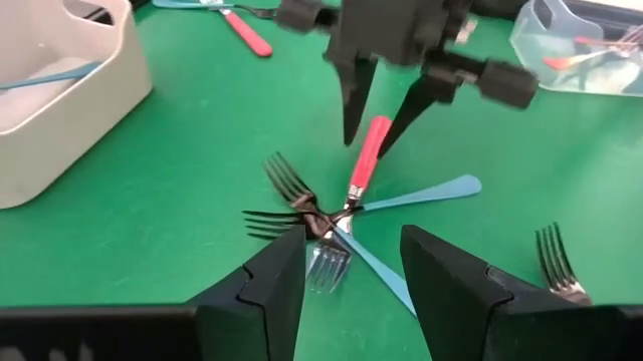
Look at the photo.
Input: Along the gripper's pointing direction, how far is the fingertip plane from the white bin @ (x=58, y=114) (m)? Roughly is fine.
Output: 0.15 m
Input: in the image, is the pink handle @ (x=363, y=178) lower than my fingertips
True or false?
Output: False
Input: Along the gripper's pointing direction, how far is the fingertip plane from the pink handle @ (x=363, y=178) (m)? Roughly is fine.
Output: 0.16 m
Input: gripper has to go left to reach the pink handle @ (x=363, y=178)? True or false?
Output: False
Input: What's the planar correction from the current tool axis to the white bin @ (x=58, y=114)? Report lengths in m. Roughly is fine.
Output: Left by 0.21 m, up by 0.02 m
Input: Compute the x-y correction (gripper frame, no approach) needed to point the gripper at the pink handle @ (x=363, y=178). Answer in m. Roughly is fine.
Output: Right by 0.02 m, down by 0.03 m
